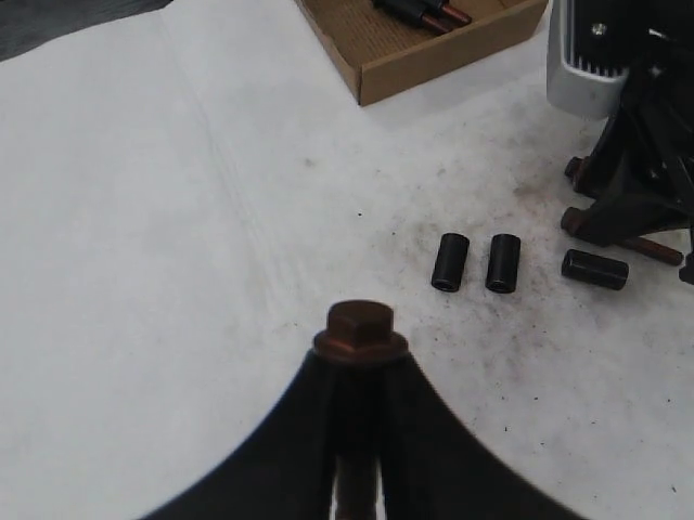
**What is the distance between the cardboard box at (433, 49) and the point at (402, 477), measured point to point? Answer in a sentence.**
The cardboard box at (433, 49) and the point at (402, 477) sit about 34.6 centimeters from each other.

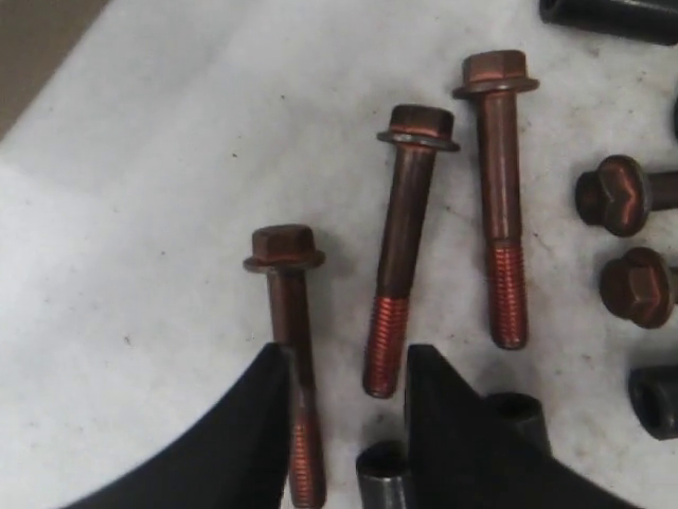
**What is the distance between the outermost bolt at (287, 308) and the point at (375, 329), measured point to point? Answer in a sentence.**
The outermost bolt at (287, 308) and the point at (375, 329) sit about 2.4 centimeters from each other.

